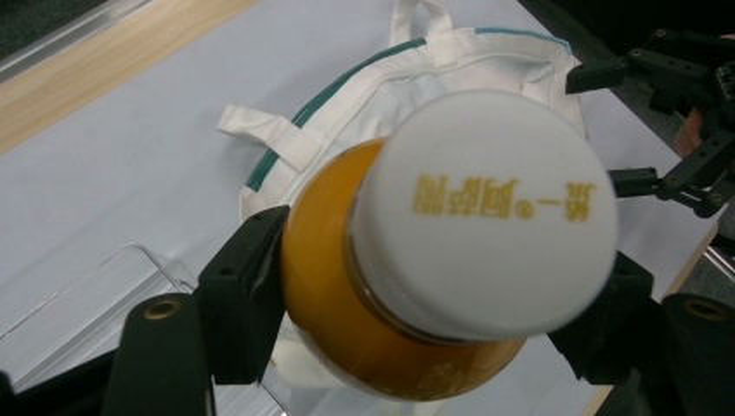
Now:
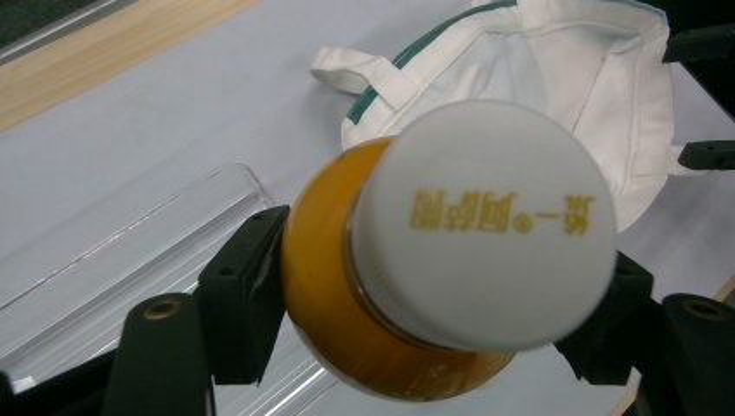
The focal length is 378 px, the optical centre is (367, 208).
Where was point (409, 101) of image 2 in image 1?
[314, 159]
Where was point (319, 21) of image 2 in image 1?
[232, 71]
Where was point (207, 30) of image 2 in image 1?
[111, 91]
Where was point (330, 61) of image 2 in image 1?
[233, 121]
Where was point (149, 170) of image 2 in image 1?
[54, 249]
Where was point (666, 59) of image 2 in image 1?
[569, 91]
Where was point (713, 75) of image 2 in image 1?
[632, 90]
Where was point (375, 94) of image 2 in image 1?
[276, 156]
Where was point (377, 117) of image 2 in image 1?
[280, 179]
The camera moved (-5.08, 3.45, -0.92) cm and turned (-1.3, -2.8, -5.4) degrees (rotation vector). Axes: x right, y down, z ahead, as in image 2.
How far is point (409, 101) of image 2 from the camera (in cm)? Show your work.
Same point in image 1: (314, 159)
Lens distortion: small
Without the rotation = (314, 159) rotated by (1.3, 2.8, 5.4) degrees = (338, 147)
Parallax in x = 338 - 409 = -71 px
Pixels from centre = 338 - 367 = -29 px
Depth = (focal length * move right - pixels from centre * move ahead) / parallax = (378 * (-5.08) - (-29) * (-0.92)) / (-71) = (-1920.24 - 26.68) / (-71) = -1946.92 / (-71) = 27.4 cm
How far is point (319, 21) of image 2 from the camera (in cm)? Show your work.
Same point in image 1: (232, 71)
Lens distortion: small
Without the rotation = (232, 71) rotated by (1.3, 2.8, 5.4) degrees = (265, 52)
Parallax in x = 265 - 319 = -54 px
Pixels from centre = 265 - 367 = -102 px
Depth = (focal length * move right - pixels from centre * move ahead) / parallax = (378 * (-5.08) - (-102) * (-0.92)) / (-54) = (-1920.24 - 93.84) / (-54) = -2014.08 / (-54) = 37.3 cm
